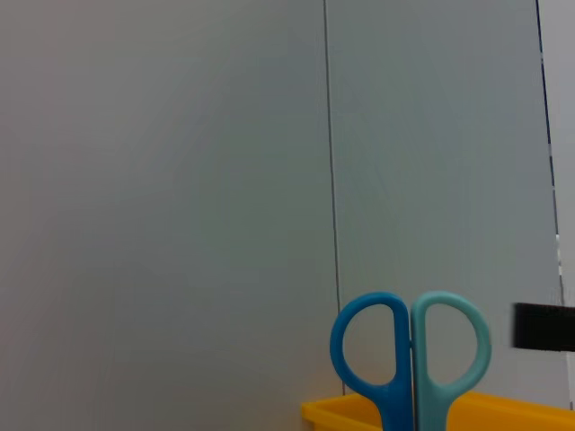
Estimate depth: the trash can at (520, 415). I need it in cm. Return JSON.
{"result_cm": 43.7}
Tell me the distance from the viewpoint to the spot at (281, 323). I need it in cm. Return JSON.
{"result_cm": 46.2}
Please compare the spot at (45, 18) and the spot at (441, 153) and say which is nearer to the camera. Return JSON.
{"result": "spot at (45, 18)"}
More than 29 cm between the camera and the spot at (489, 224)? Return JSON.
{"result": true}
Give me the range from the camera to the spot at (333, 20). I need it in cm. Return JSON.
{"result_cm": 53.8}
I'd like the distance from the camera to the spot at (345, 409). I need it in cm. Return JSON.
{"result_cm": 47.7}
